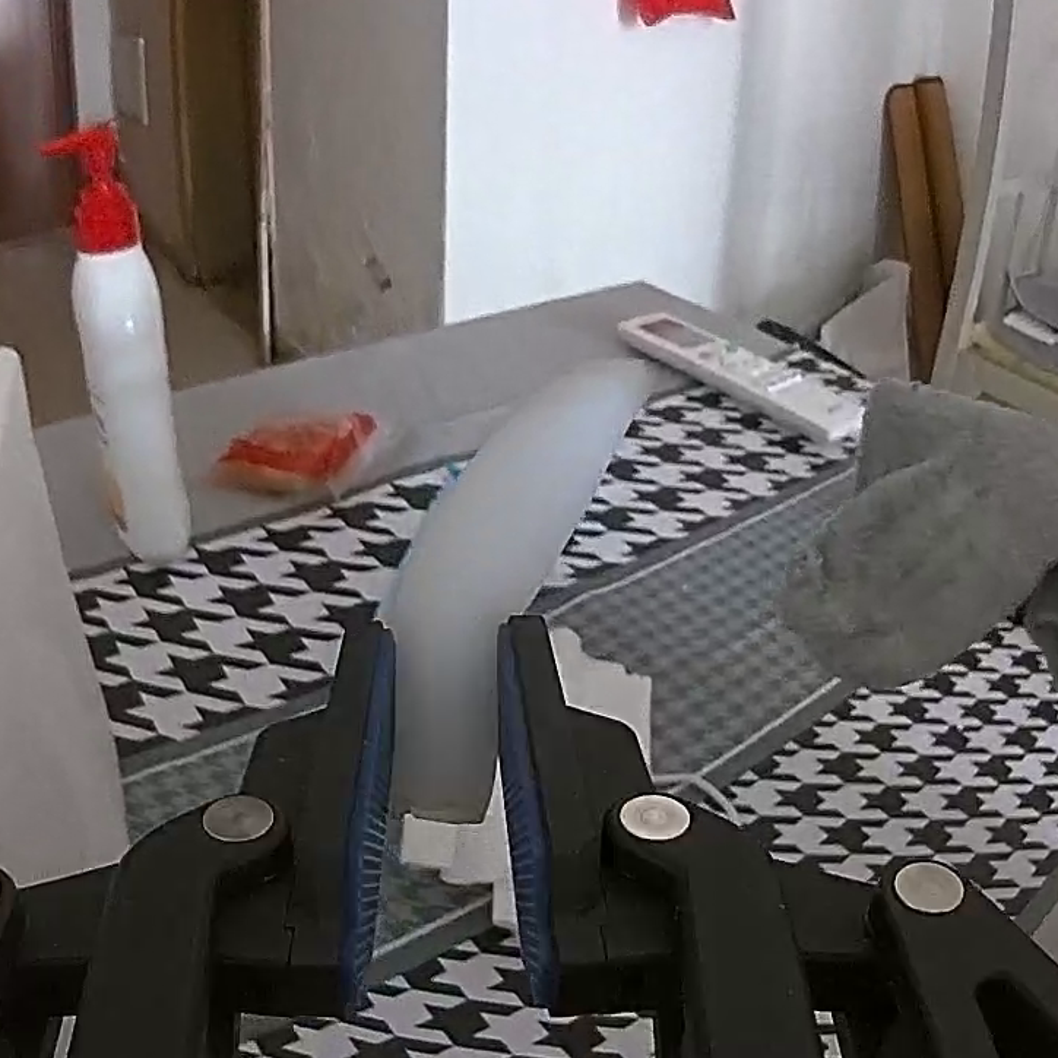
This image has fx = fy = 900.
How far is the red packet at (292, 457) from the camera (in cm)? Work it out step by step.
Real size ≈ 8.6 cm
Edge pixels: (211, 470), (371, 445)
Apparent size = √((371 − 211)² + (470 − 445)²) = 162 px
Distance = focal length × real size / apparent size = 900 × 8.6 / 162 = 47.8 cm
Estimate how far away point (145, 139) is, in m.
3.120
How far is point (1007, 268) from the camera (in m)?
1.432
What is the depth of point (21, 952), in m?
0.062
